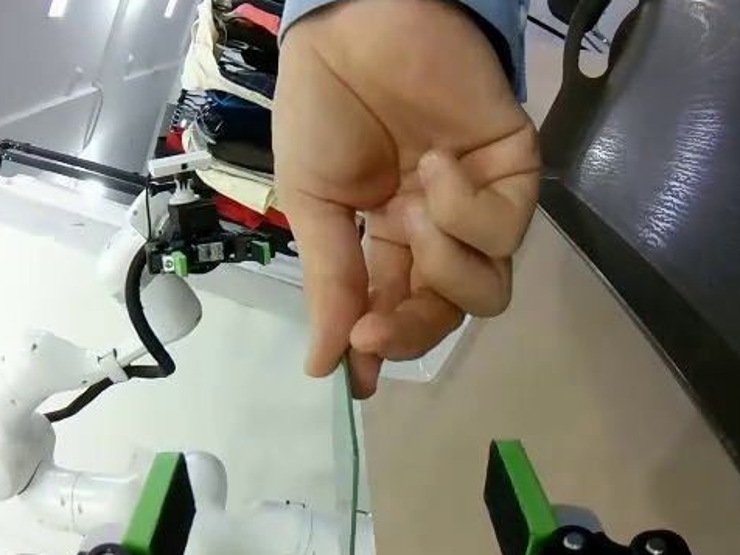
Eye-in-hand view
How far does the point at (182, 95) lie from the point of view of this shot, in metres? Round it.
Maybe 1.78 metres.
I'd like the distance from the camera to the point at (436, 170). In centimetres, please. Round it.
Approximately 19 centimetres.
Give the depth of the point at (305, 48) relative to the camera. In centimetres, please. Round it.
Close to 18 centimetres.
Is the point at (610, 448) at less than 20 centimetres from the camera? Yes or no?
no
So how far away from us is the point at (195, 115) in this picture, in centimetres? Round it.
Roughly 176 centimetres.
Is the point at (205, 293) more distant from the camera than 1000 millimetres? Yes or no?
yes
